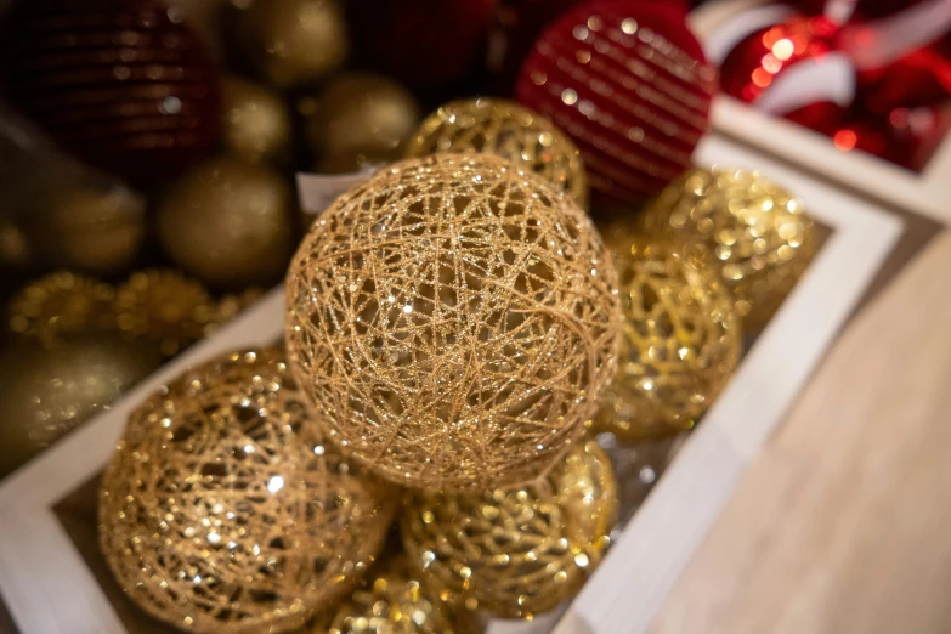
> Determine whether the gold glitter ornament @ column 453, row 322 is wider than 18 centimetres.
no
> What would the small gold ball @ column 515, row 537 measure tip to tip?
7.5 centimetres
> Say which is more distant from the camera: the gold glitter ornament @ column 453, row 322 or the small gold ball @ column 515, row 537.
the small gold ball
